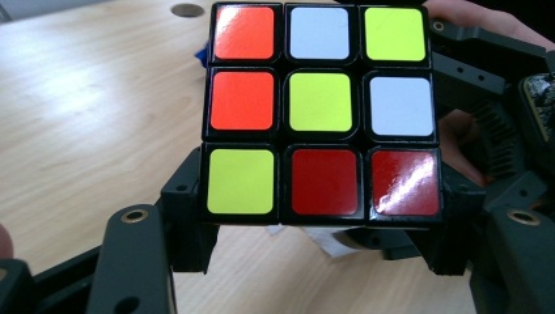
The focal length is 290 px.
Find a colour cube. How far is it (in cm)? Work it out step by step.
Position in the image: (321, 158)
Edges: (204, 112), (433, 116)
Apparent size = √((433 − 204)² + (116 − 112)²) = 229 px
Real size ≈ 6.3 cm
Distance = focal length × real size ÷ apparent size = 290 × 6.3 ÷ 229 = 8.0 cm
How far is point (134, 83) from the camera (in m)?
0.301
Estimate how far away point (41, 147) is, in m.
0.233
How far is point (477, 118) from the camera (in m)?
0.140
